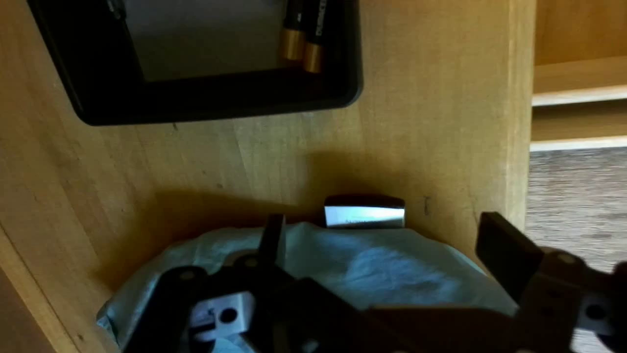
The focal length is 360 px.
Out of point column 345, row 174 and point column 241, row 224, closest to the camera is point column 345, row 174.
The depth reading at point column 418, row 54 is 20.0 cm.
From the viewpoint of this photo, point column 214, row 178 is 27.6 cm away.
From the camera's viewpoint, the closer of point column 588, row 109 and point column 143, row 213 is point column 588, row 109.
